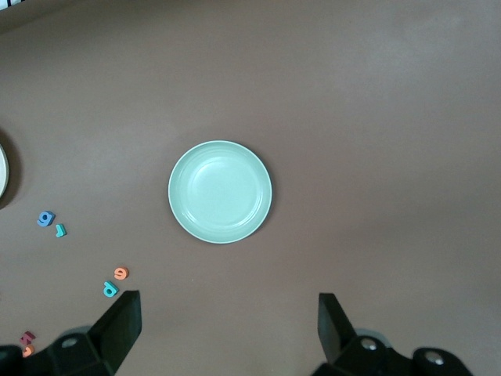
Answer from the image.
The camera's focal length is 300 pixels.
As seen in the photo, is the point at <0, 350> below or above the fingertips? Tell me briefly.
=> In the photo, the point at <0, 350> is below the fingertips.
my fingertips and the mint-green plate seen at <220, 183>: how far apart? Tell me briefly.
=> Measured from the fingertips, the mint-green plate seen at <220, 183> is 445 millimetres away.
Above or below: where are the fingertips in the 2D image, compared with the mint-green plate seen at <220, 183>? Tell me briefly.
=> The fingertips appear below the mint-green plate seen at <220, 183> in the 2D image.
